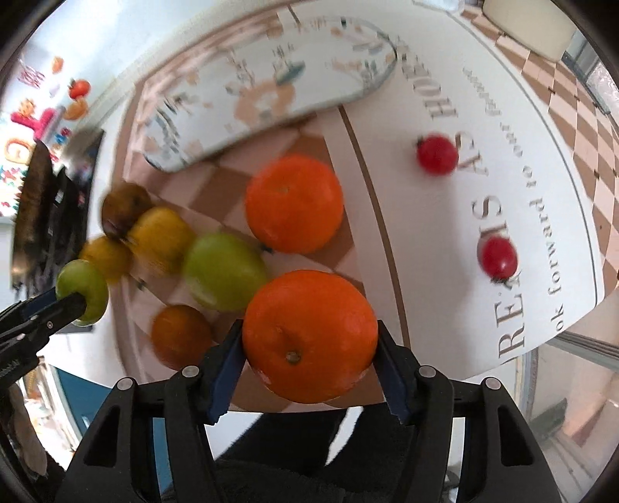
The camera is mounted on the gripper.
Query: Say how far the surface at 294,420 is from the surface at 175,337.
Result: 0.113 metres
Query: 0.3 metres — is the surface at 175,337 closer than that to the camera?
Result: Yep
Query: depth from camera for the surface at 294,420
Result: 0.163 metres
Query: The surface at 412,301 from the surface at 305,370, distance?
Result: 0.099 metres
